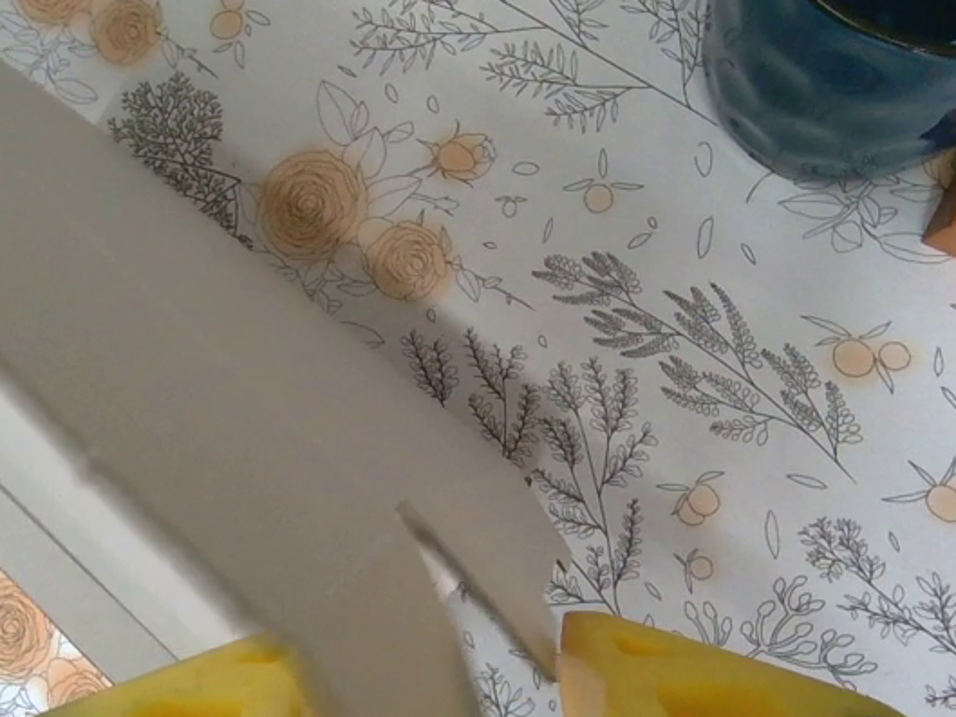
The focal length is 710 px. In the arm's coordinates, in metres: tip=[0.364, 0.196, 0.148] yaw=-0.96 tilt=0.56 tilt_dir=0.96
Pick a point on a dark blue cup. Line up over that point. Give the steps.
Dark blue cup: pixel (857, 62)
Where the gripper would land: (533, 527)
Gap right in the picture ≈ 0.073 m
Gap up in the picture ≈ 0.100 m
Picture right, in the arm's axes = (cos(yaw), sin(yaw)) = (cos(-0.96), sin(-0.96)) = (0.574, -0.819)
Picture up, in the arm's axes = (-sin(yaw), cos(yaw)) = (0.819, 0.574)
Move = gap right × picture right + gap up × picture up = 0.073 × (0.574, -0.819) + 0.100 × (0.819, 0.574) = (0.124, -0.002) m
New position = tip + move = (0.364, 0.196) + (0.124, -0.002) = (0.488, 0.194) m
Length of the move = √(0.124² + (-0.002)²) = 0.124 m
Lined up before moving (within 0.02 m)? 0.124 ≥ 0.02, so no
